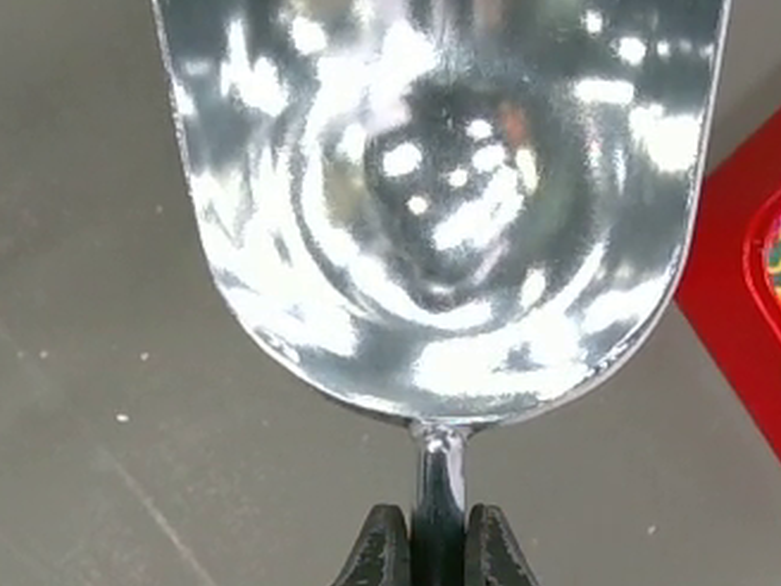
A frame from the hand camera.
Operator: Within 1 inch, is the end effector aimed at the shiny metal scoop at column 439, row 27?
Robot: Nope
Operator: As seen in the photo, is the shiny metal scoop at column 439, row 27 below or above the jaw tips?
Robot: The shiny metal scoop at column 439, row 27 appears above the jaw tips in the photo.
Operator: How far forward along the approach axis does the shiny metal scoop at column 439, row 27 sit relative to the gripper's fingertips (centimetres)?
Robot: Something like 2.9 centimetres.
